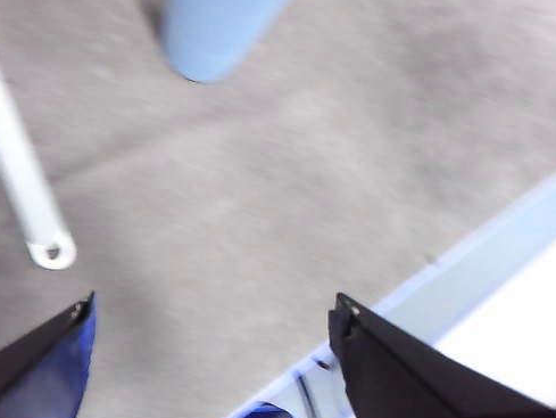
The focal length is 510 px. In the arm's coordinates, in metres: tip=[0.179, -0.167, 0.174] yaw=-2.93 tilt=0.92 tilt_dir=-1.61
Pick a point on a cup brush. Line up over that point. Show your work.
Cup brush: at (2, 144)
Spot straight below the gripper: (114, 411)
Error right in the image ~ -0.080 m
Error up in the image ~ 0.137 m
Image right, in the arm's axes = (cos(yaw), sin(yaw)) = (cos(-2.93), sin(-2.93)) = (-0.978, -0.210)
Image up, in the arm's axes = (-sin(yaw), cos(yaw)) = (0.210, -0.978)
Move = error right * image right + error up * image up = -0.080 * (-0.978, -0.210) + 0.137 * (0.210, -0.978) = (0.107, -0.117) m
Goal = tip + move = (0.179, -0.167) + (0.107, -0.117) = (0.286, -0.284) m
Distance to move = sqrt(0.107**2 + (-0.117)**2) = 0.159 m
Lined up to begin with (within 0.02 m)? 0.159 >= 0.02, so no
